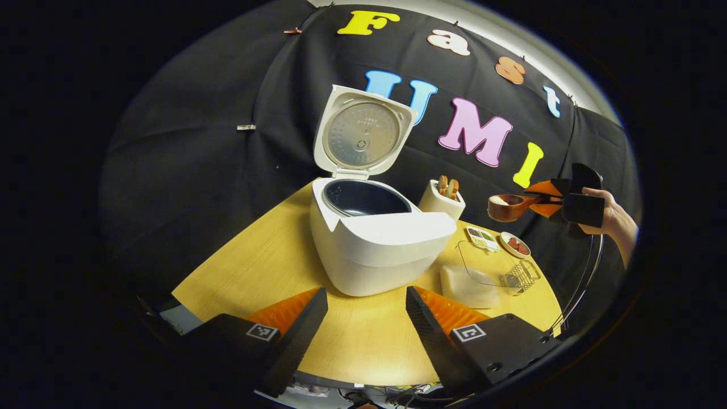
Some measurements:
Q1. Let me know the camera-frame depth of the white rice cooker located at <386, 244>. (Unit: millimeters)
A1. Its depth is about 226 mm.

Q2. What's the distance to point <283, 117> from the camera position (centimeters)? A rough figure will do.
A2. Somewhere near 71 cm.

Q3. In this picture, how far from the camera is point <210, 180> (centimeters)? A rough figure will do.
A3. Around 56 cm.

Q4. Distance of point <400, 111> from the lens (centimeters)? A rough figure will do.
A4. Roughly 39 cm from the viewpoint.

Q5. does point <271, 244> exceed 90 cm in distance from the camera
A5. No.

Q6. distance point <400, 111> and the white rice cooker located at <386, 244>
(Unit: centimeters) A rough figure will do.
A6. About 37 cm, straight-line.

